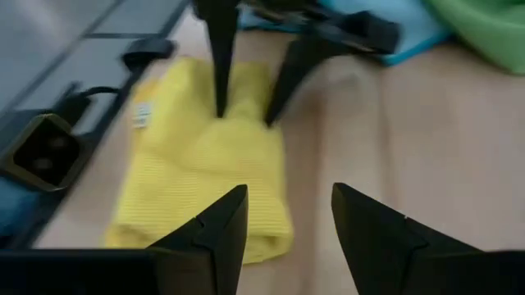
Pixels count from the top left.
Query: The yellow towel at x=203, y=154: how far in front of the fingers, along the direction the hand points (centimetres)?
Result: roughly 7.4 centimetres
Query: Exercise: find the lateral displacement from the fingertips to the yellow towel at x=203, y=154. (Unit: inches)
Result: left: 2.1 inches
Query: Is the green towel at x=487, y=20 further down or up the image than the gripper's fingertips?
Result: up
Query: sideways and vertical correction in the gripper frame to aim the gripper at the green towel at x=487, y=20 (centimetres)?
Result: right: 17.0 centimetres / up: 7.8 centimetres
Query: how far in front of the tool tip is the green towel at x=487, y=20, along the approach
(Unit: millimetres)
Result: roughly 141 millimetres
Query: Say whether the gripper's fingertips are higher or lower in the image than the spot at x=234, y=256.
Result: higher
